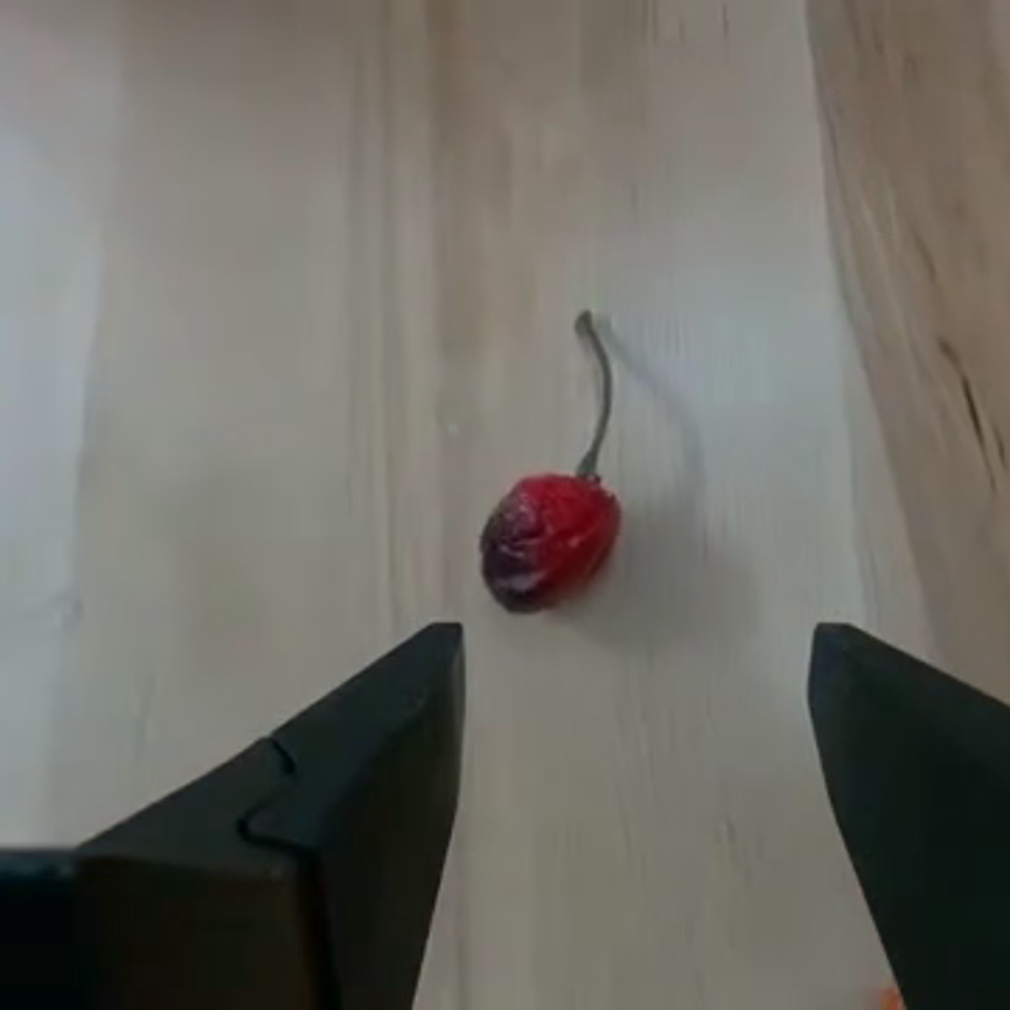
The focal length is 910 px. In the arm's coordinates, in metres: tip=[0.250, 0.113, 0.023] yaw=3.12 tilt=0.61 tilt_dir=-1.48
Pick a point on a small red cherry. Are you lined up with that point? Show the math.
Small red cherry: pixel (551, 540)
Where the gripper would land, going straight down: (654, 691)
Offset right in the picture ≈ -0.014 m
Offset up in the picture ≈ 0.021 m
Picture right, in the arm's axes = (cos(yaw), sin(yaw)) = (cos(3.12), sin(3.12)) = (-1.000, 0.022)
Picture up, in the arm's axes = (-sin(yaw), cos(yaw)) = (-0.022, -1.000)
Move = offset right × picture right + offset up × picture up = -0.014 × (-1.000, 0.022) + 0.021 × (-0.022, -1.000) = (0.014, -0.021) m
Goal = tip + move = (0.250, 0.113) + (0.014, -0.021) = (0.264, 0.092) m
Length of the move = √(0.014² + (-0.021)²) = 0.025 m
Lined up (within 0.02 m)? 0.025 ≥ 0.02, so no
